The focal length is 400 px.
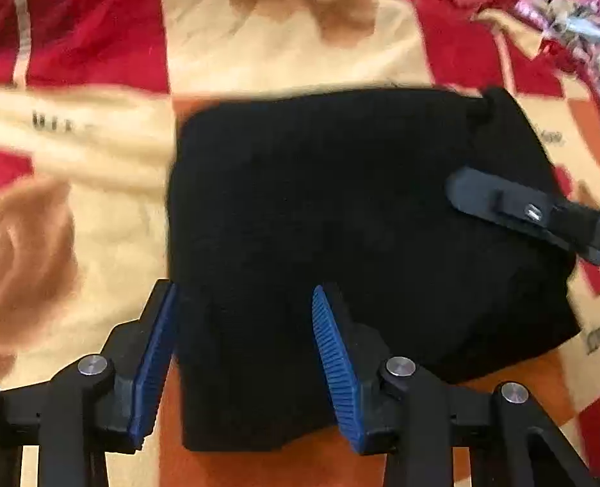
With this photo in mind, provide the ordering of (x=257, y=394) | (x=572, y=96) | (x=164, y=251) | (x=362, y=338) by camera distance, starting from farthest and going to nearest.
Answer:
(x=572, y=96) > (x=164, y=251) > (x=257, y=394) > (x=362, y=338)

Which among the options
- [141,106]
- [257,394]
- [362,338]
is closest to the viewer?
[362,338]

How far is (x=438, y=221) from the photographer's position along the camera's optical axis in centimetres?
16.8

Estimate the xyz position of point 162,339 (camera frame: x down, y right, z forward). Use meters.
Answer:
(0.025, -0.034, 0.093)

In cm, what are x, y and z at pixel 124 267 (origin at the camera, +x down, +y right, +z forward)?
(1.3, -8.4, 17.7)

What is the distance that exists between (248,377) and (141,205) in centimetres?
11.2

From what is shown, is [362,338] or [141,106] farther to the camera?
[141,106]

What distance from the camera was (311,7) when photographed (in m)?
0.29

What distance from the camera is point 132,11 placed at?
0.25m

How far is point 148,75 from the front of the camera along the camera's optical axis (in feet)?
0.83

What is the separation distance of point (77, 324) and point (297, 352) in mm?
98

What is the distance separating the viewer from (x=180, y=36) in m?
0.27

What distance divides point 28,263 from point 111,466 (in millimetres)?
105

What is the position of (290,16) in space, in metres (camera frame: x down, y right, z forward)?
(-0.186, -0.003, 0.287)

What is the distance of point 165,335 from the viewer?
96mm

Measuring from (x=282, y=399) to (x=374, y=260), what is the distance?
0.213ft

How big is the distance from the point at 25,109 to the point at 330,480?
279 mm

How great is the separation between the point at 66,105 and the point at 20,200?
0.08 m

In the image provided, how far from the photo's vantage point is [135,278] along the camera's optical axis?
0.17 meters

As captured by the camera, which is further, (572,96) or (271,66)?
(572,96)

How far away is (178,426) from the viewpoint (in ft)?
0.48

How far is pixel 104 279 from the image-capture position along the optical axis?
170 millimetres

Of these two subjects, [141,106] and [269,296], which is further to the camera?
[141,106]
